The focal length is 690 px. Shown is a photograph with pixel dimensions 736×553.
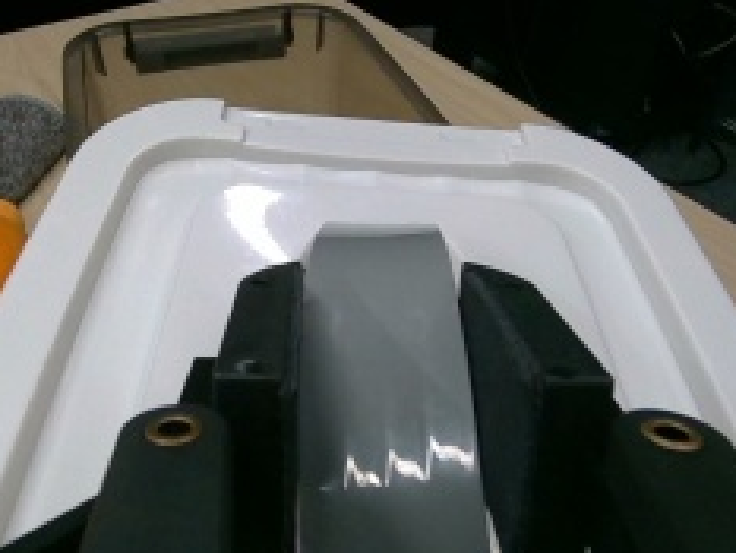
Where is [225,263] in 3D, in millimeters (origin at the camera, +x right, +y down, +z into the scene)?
(-35, -3, 164)

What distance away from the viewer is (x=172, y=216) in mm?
173

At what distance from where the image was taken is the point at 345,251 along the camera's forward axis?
108mm

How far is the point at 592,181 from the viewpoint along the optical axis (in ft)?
0.642

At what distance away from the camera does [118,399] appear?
122 millimetres

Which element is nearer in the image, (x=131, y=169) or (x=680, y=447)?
(x=680, y=447)

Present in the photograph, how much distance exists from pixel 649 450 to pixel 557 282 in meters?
0.109

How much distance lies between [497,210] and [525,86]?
178.0cm

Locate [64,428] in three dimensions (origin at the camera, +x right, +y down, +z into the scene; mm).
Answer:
(-52, 26, 114)

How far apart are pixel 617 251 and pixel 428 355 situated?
11.3cm

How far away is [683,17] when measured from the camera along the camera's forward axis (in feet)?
5.671

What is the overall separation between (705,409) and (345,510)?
0.091 metres

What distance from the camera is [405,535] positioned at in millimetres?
79

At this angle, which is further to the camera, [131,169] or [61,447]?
[131,169]

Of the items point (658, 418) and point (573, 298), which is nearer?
point (658, 418)

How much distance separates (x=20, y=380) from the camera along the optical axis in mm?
113

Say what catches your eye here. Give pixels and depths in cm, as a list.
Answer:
- lid (165,206): 17.5 cm
- container (247,52): 40.8 cm

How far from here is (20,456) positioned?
0.101 metres
